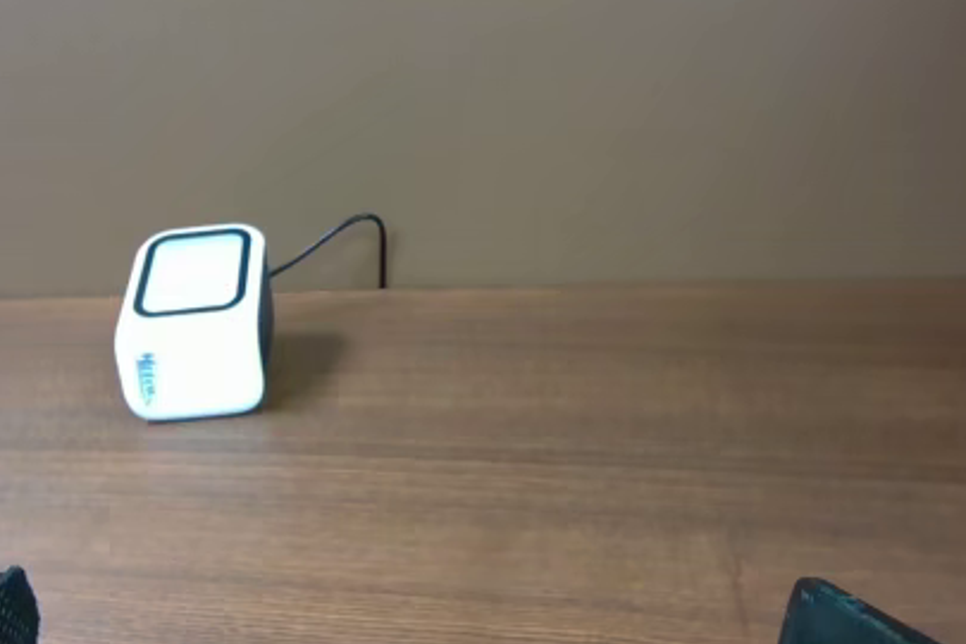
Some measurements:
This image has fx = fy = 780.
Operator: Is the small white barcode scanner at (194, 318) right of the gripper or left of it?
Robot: left
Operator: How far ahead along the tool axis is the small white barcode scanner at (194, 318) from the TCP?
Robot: 14.1 in
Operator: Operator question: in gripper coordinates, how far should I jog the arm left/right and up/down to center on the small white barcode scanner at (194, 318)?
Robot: left 5.2 in / down 4.7 in
